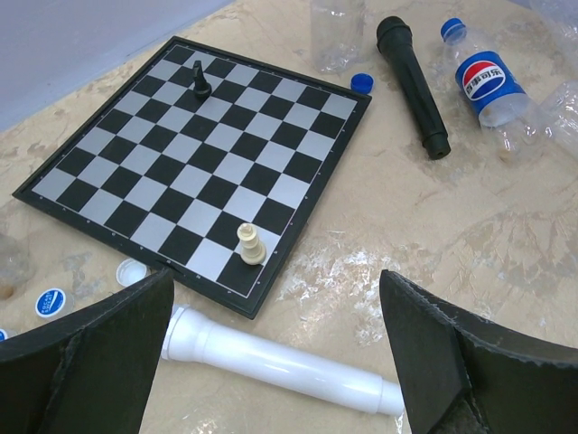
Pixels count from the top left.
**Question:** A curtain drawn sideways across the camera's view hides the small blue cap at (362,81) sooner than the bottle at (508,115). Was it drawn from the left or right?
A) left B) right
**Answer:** A

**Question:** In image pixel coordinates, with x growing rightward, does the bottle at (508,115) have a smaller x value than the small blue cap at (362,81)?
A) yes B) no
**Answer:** B

